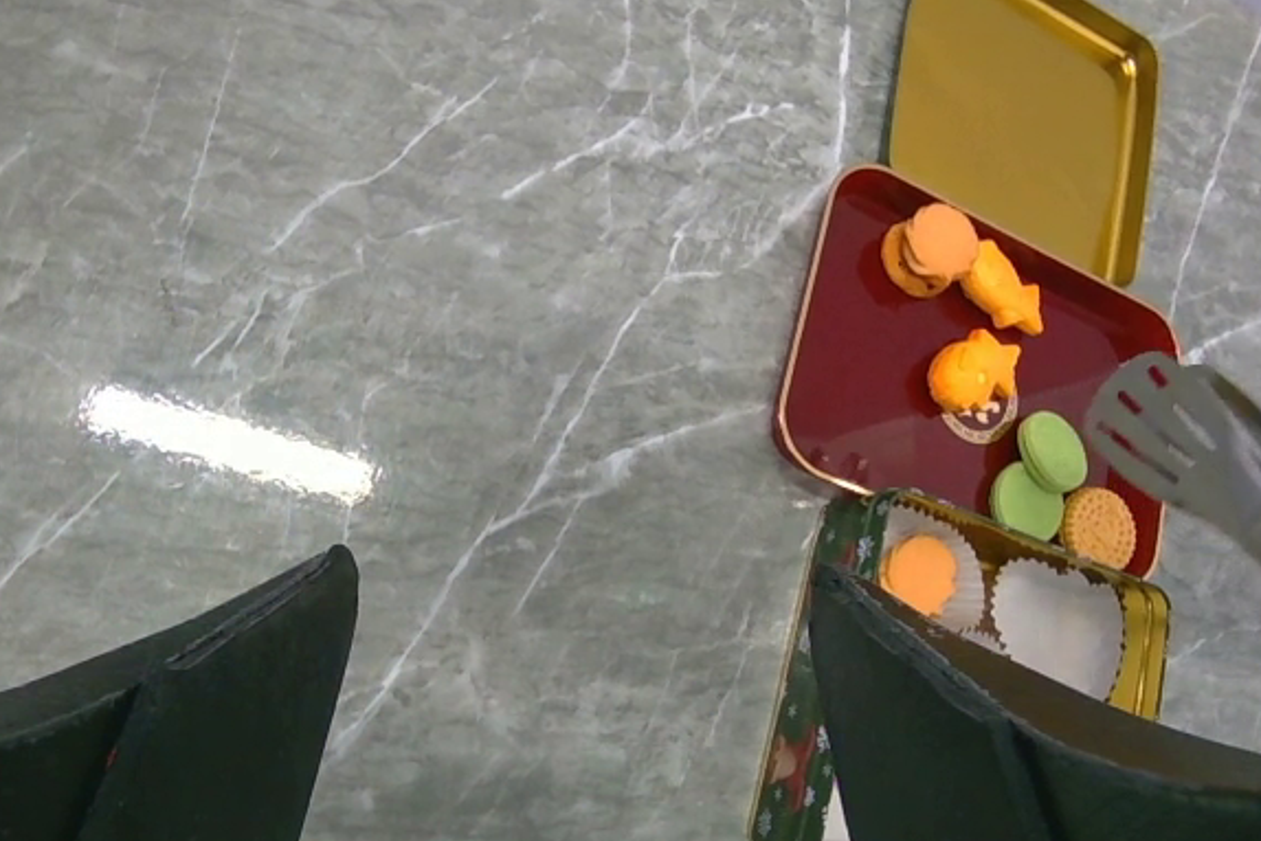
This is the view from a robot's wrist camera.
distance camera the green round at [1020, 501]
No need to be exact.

44 cm

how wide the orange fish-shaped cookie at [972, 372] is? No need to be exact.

4 cm

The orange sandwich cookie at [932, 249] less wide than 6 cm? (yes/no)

Yes

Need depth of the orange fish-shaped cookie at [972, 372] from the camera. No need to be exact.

43 cm

